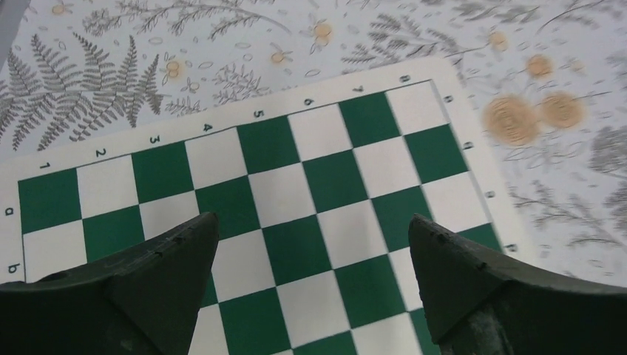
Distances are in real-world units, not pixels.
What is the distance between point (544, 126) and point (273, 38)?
0.704ft

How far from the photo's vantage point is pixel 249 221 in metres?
0.209

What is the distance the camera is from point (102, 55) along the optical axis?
23.9 cm

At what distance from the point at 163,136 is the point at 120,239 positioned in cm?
7.4

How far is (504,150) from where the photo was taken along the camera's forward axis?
0.747 ft

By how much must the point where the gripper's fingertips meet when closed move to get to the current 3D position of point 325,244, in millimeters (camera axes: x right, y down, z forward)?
(9, 22, 57)

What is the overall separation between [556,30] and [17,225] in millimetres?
421

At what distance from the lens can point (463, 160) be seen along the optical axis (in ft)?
0.736

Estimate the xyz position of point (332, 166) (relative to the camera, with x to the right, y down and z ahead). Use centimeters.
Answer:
(1.2, -1.0, 22.1)

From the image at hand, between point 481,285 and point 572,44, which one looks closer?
point 481,285

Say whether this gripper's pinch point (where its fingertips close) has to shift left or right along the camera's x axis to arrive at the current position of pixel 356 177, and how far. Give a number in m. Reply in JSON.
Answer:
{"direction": "right", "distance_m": 0.031}

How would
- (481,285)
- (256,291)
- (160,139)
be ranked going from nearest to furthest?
(481,285) < (256,291) < (160,139)

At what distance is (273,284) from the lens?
0.199 m

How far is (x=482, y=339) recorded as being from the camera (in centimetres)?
8.2

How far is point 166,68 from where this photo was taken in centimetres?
23.8

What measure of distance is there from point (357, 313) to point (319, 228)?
58mm

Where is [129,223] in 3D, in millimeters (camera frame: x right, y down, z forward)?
(-121, 28, 206)

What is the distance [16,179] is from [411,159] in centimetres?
26.9

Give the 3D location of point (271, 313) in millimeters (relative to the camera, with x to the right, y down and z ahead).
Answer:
(-27, 81, 194)

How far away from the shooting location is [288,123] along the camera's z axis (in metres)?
0.228

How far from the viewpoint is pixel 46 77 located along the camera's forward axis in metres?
0.232

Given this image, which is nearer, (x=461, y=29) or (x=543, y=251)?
(x=543, y=251)

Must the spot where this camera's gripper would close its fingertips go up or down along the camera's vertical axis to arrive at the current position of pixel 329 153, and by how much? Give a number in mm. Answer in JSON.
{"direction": "up", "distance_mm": 38}

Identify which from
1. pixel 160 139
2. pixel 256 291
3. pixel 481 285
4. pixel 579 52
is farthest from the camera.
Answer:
pixel 579 52

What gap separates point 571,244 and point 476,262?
0.179 metres

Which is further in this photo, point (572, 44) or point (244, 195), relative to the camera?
point (572, 44)

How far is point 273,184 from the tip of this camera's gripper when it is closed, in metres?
0.073
